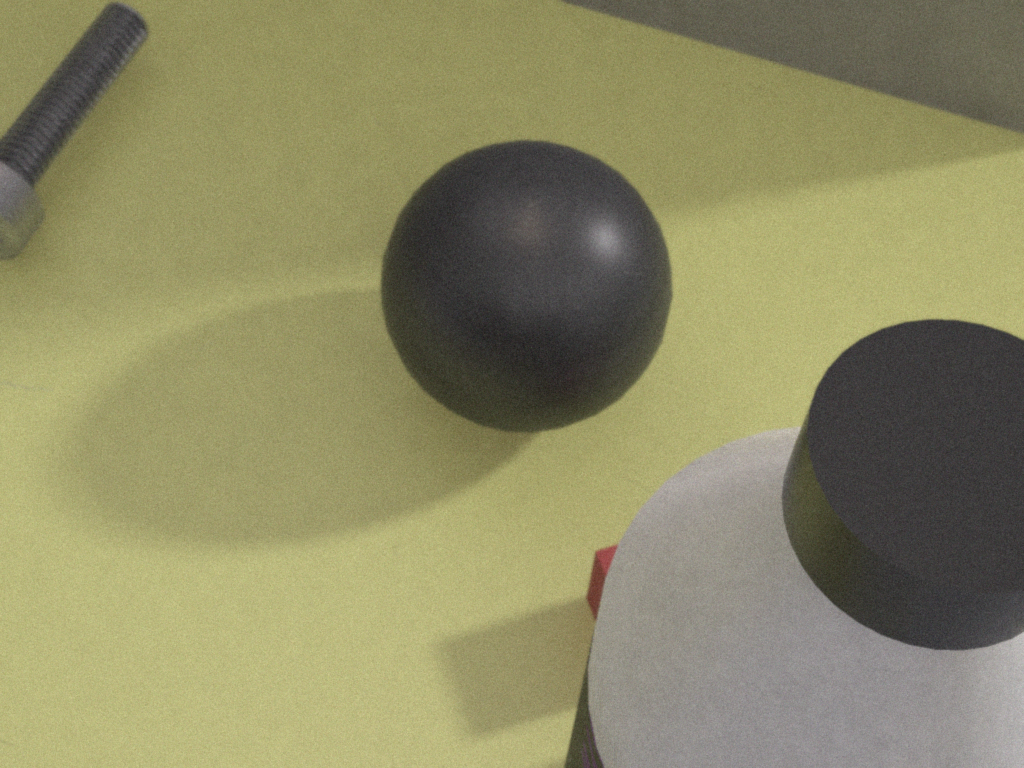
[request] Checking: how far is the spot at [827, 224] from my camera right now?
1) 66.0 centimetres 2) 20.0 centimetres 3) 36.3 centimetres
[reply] 3
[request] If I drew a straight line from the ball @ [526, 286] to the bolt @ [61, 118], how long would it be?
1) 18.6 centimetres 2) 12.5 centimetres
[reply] 2
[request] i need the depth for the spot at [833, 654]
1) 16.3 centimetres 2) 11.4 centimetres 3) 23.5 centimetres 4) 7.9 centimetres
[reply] 1
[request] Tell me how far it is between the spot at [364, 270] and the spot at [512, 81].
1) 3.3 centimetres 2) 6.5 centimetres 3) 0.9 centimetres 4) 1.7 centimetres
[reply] 2
